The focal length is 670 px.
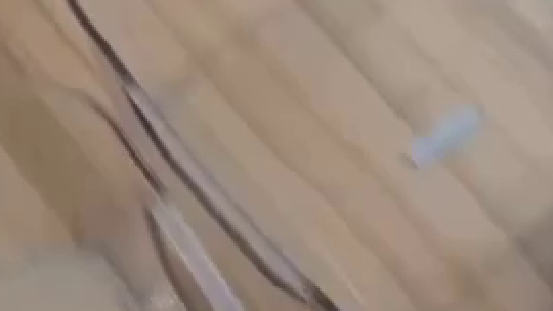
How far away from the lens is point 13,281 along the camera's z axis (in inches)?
9.99

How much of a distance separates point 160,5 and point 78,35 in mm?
43

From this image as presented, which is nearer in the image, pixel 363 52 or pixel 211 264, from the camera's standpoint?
pixel 211 264

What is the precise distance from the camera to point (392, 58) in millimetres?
330

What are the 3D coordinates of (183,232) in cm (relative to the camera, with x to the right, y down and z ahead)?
(-4.0, 3.2, 27.5)

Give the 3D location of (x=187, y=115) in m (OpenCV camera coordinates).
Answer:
(-0.041, -0.018, 0.299)

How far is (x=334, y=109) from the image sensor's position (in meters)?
0.312

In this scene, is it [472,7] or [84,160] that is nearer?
[84,160]

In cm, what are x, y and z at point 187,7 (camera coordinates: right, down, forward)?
(-4.4, -7.1, 32.5)

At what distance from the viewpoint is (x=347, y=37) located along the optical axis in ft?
1.088

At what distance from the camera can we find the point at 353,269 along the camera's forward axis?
28.0 cm

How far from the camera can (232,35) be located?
0.322 metres

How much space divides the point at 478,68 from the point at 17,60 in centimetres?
21.8

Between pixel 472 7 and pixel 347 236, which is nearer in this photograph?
pixel 347 236

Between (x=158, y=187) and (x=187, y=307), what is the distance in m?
0.054

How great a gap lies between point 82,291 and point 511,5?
25.3cm

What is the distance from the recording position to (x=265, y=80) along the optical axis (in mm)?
313

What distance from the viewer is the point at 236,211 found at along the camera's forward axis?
0.283 meters

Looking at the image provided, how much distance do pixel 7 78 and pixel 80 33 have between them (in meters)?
0.041

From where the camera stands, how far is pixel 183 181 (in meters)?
0.285
